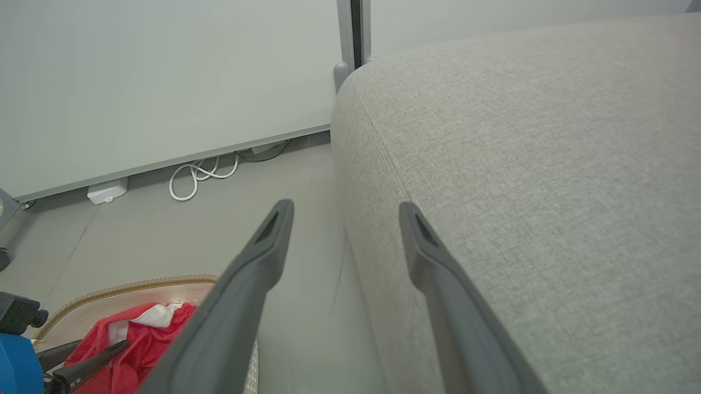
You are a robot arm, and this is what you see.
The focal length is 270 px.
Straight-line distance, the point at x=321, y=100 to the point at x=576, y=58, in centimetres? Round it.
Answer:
It comes to 54 cm.
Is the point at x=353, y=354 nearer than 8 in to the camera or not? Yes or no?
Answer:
no
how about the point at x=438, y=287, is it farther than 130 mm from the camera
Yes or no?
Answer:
no
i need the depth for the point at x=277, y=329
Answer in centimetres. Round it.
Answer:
Estimated at 46 cm.
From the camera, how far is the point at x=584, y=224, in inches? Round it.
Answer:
It's roughly 6 in from the lens.
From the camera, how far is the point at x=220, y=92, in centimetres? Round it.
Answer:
It's about 62 cm away.
